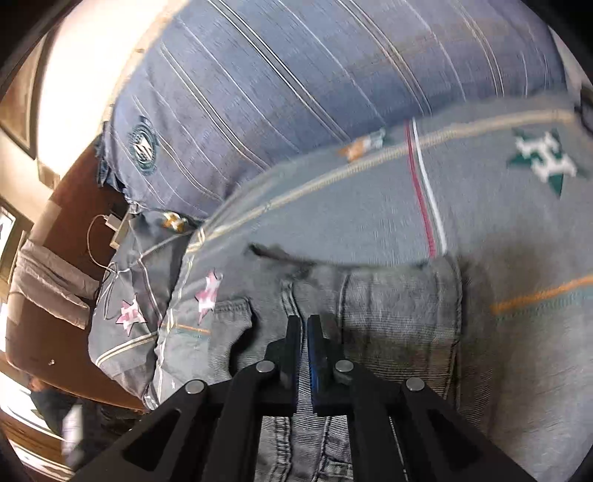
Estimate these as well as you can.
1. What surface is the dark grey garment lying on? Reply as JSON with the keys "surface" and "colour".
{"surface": "denim-look fabric of a couch or bed", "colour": "blue-grey"}
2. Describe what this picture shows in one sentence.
A black two-fingered gripper reaches over a dark grey denim garment lying on a couch or bed with blue-grey denim-look fabric decorated with stitched stripes and patches.
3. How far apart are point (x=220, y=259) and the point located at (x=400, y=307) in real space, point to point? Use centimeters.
Approx. 31.6 centimeters.
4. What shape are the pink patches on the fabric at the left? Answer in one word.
Star
